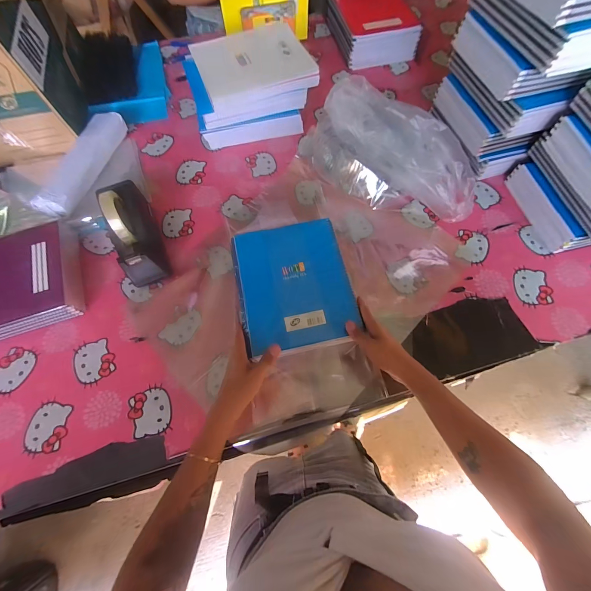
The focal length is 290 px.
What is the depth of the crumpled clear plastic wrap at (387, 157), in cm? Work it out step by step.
Endpoints: (319, 114), (474, 197)
True size ≈ 37.1 cm
Size in the image = sqrt((474 - 319)^2 + (197 - 114)^2) = 176 px
Distance = focal length * true size / size in the image = 290 * 37.1 / 176 = 61.1 cm
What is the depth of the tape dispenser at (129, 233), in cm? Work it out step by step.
Endpoints: (117, 183), (151, 284)
True size ≈ 21.7 cm
Size in the image = sqrt((151 - 117)^2 + (284 - 183)^2) = 107 px
Distance = focal length * true size / size in the image = 290 * 21.7 / 107 = 58.8 cm
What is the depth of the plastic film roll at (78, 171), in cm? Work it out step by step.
Endpoints: (119, 114), (46, 214)
True size ≈ 29.9 cm
Size in the image = sqrt((119 - 46)^2 + (214 - 114)^2) = 124 px
Distance = focal length * true size / size in the image = 290 * 29.9 / 124 = 69.9 cm
